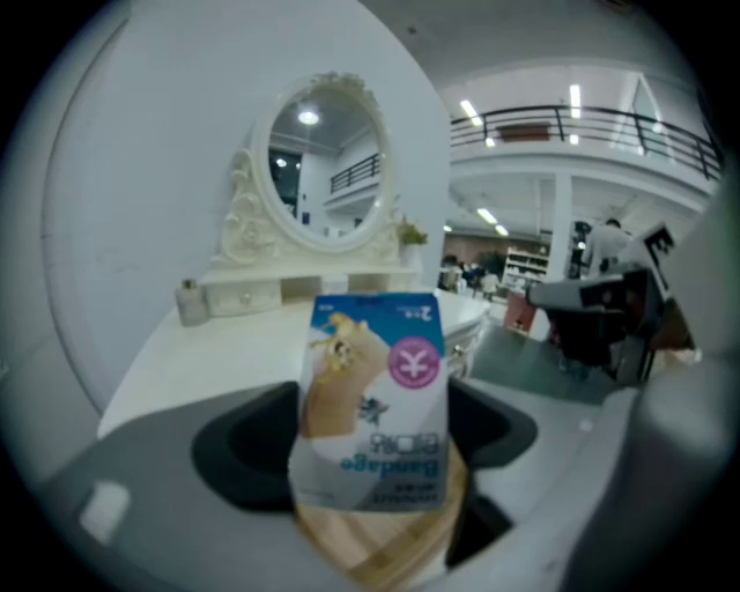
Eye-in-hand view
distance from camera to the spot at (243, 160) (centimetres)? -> 32.3
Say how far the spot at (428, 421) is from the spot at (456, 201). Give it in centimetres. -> 484.7
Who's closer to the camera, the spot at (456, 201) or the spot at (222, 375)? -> spot at (222, 375)
